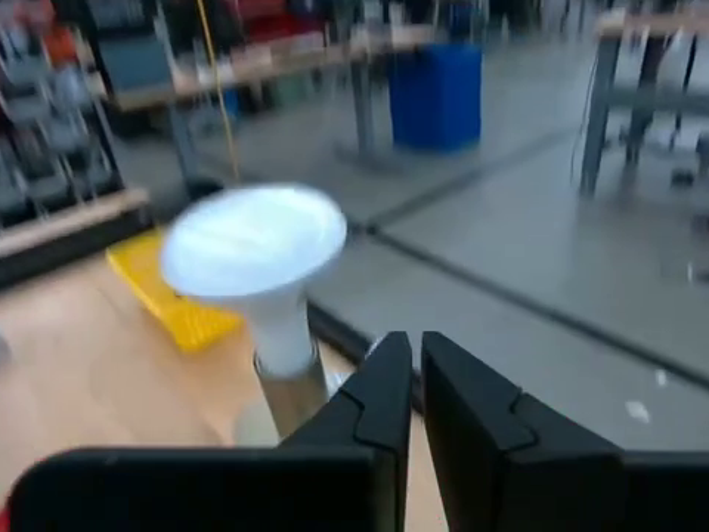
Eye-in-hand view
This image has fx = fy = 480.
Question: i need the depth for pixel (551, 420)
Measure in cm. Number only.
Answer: 6.4

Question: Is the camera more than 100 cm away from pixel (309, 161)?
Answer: yes

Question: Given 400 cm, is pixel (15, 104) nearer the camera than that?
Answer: yes

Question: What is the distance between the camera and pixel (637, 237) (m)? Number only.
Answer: 2.079

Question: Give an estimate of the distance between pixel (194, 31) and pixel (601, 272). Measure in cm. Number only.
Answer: 254.9

